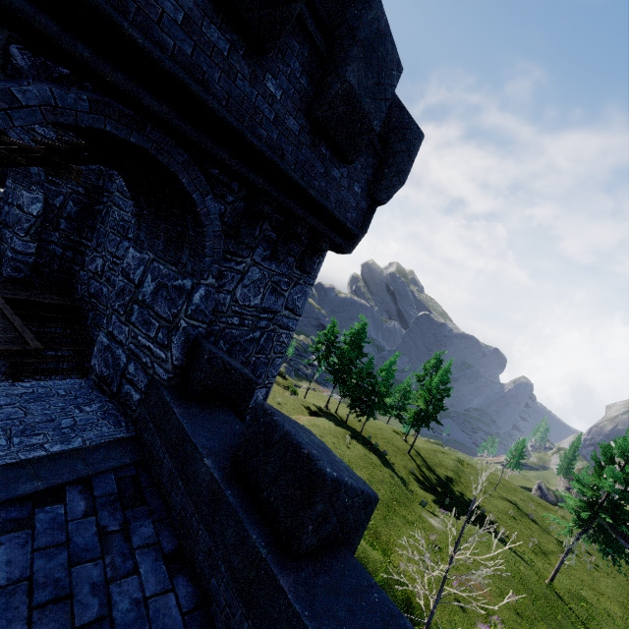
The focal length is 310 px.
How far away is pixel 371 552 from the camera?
1695 cm

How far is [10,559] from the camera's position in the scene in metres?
2.98

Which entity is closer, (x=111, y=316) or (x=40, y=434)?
(x=40, y=434)

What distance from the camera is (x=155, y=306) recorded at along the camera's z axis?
542 cm

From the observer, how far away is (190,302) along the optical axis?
197 inches

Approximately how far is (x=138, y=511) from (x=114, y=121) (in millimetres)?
4569

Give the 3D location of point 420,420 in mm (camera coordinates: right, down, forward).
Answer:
(13018, 13018, 38750)

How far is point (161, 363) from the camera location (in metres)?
5.17

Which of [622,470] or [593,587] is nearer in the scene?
[622,470]

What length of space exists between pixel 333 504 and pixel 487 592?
2533 cm

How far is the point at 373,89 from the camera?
509 cm

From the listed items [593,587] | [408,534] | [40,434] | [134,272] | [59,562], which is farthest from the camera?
[593,587]

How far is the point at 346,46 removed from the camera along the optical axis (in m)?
4.57

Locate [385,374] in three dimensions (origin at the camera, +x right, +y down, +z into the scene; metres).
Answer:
(8.17, 6.93, 36.06)

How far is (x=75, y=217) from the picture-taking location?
396 inches

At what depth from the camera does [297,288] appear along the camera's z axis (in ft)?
23.8

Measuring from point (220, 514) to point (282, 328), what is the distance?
4.44 meters

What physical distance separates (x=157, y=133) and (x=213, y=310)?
8.99 ft

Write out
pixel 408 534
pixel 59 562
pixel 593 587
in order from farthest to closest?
pixel 593 587 > pixel 408 534 > pixel 59 562

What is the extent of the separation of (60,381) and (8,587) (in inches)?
149

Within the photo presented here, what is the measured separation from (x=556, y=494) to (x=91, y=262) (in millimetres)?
90672

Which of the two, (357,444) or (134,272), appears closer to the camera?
(134,272)

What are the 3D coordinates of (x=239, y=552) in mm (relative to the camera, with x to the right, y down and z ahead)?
(-732, 2321, 3062)
